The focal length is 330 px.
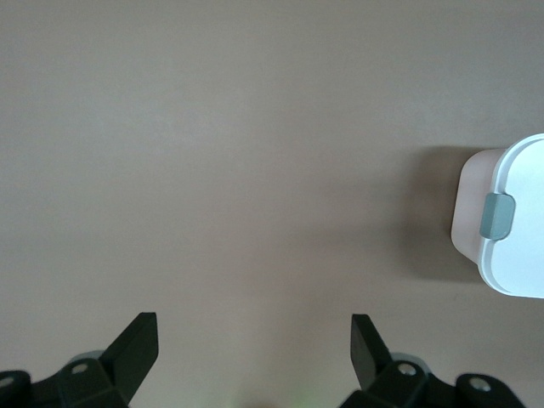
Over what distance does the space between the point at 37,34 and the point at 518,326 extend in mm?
1050

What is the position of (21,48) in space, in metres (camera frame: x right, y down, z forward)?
(-0.436, -0.275, 0.565)

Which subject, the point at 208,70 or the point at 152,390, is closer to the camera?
the point at 208,70

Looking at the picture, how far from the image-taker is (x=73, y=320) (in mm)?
653

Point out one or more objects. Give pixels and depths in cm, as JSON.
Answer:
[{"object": "box", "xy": [510, 256], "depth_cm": 47.2}]

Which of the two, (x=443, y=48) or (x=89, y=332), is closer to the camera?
(x=443, y=48)

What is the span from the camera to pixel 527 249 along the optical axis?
470 millimetres

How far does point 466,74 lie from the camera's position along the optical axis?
574mm

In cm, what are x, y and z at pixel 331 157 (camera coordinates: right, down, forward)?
(10.4, -9.1, 59.9)

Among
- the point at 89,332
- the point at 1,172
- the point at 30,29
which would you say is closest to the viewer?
the point at 30,29

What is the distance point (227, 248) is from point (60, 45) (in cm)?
45.9

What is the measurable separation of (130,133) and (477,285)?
72.0 cm

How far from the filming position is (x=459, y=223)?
1.904 ft

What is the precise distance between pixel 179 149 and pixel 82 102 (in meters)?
0.190

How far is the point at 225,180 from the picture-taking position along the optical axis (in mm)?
606

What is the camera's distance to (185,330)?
65.8 centimetres

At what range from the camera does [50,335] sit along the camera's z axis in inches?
25.94

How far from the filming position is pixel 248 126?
1.933 ft
